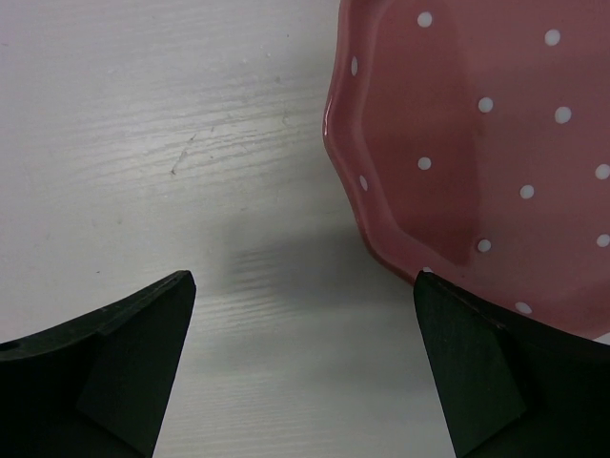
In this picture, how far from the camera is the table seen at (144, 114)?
around 7in
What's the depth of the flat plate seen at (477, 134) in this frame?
around 6in
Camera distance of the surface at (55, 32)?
around 6in
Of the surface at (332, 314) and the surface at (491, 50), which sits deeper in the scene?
the surface at (332, 314)
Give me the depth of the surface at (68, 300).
around 7in
